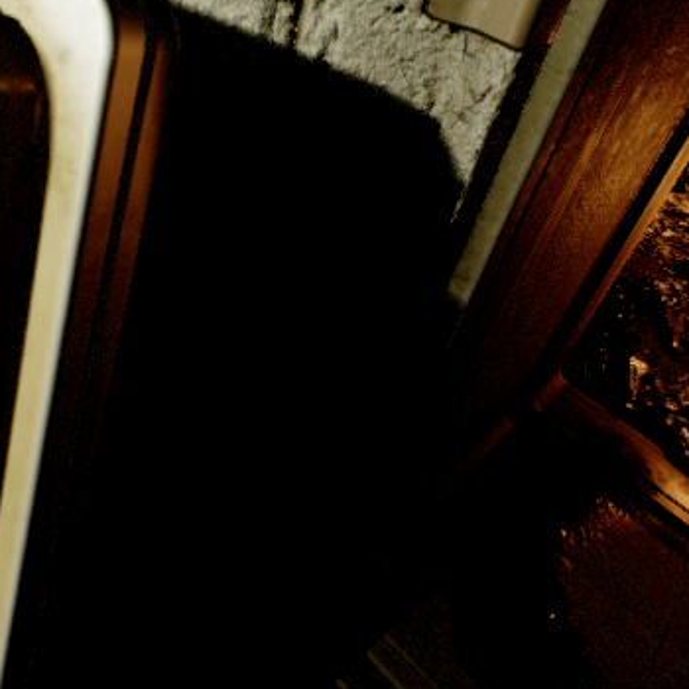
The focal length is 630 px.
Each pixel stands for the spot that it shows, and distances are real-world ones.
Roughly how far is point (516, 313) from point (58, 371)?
1504 millimetres

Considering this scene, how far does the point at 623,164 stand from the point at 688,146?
0.63m

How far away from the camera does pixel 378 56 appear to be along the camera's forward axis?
0.95 m

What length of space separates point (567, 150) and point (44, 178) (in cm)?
94

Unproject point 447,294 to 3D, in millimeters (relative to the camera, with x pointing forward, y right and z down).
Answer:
(1294, 215, -110)

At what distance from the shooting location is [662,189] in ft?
7.87

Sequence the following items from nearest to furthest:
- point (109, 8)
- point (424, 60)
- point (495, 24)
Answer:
point (109, 8), point (495, 24), point (424, 60)

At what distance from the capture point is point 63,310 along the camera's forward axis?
691 mm

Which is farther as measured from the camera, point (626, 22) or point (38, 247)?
point (626, 22)

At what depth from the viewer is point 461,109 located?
0.98 m

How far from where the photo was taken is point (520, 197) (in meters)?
1.13

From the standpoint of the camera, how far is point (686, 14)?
141 cm

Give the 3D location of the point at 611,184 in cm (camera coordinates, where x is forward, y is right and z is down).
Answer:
(188, 82, -50)

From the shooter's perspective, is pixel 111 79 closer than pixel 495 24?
Yes

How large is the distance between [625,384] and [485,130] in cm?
272

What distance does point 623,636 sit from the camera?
2418 millimetres

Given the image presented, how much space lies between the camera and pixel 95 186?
0.63 metres

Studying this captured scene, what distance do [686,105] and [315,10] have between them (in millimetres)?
1684

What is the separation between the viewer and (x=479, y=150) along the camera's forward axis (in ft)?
3.25

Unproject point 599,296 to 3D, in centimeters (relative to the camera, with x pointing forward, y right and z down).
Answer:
(282, 116, -23)

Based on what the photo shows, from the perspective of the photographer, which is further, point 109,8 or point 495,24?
point 495,24

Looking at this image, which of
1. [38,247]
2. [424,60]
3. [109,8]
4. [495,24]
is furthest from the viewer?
[424,60]

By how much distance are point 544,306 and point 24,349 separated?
185cm
